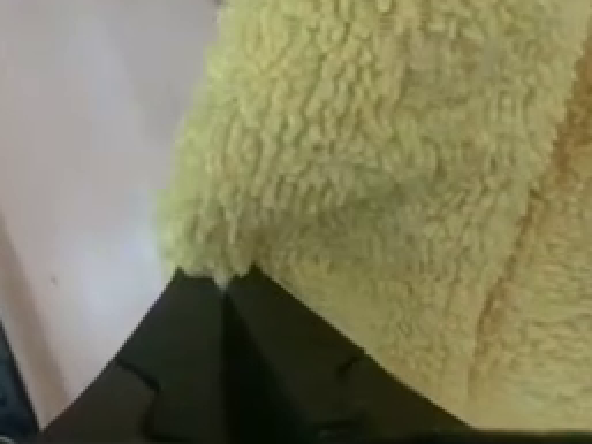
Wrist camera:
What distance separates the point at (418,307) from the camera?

12.2 cm

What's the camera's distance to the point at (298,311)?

9.0 cm

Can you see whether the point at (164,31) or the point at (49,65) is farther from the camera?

the point at (49,65)

